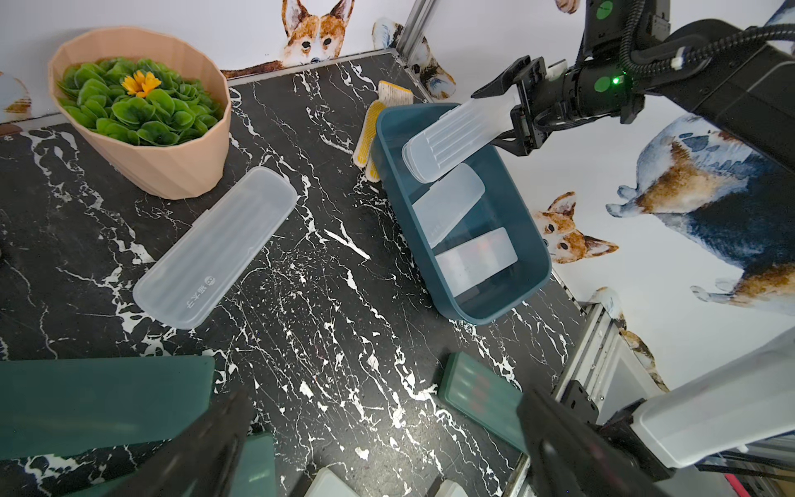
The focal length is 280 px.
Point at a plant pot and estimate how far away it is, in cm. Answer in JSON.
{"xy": [178, 171], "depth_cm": 28.7}
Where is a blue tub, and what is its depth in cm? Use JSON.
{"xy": [487, 301], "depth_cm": 46.4}
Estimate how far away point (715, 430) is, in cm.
29.0
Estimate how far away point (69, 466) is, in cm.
24.5
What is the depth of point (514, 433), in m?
0.404
